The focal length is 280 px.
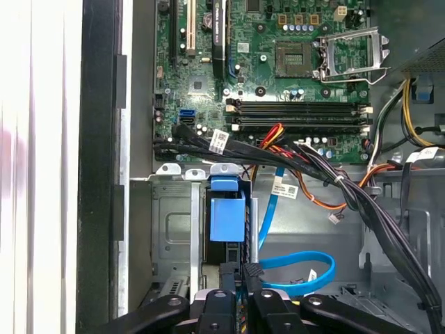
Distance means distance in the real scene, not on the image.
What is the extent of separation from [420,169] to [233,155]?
15.7 cm

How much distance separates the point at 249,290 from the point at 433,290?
154 mm

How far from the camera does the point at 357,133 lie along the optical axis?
313 millimetres

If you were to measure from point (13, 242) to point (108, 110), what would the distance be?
28.1 centimetres

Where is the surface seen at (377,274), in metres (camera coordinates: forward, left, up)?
(0.302, -0.173, -0.115)

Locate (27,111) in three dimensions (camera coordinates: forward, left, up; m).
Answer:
(0.331, 0.234, 0.071)

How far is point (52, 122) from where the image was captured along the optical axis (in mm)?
331

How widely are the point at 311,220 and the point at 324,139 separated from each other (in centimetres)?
9.6

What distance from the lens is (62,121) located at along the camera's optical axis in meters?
0.331

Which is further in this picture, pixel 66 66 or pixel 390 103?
pixel 66 66

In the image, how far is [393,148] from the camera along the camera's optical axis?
32.1 centimetres

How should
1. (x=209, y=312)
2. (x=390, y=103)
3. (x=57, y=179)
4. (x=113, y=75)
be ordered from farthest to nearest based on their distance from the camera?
(x=57, y=179), (x=390, y=103), (x=113, y=75), (x=209, y=312)

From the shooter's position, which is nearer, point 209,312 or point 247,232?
point 209,312

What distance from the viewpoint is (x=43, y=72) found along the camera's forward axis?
332 mm

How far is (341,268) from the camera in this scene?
1.066 feet

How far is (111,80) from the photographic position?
15.4 centimetres

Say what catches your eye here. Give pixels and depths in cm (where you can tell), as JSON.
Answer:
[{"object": "blue flat wire", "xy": [299, 256]}, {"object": "open processor socket", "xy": [344, 52], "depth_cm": 31.6}]

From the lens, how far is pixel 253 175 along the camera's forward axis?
265 millimetres
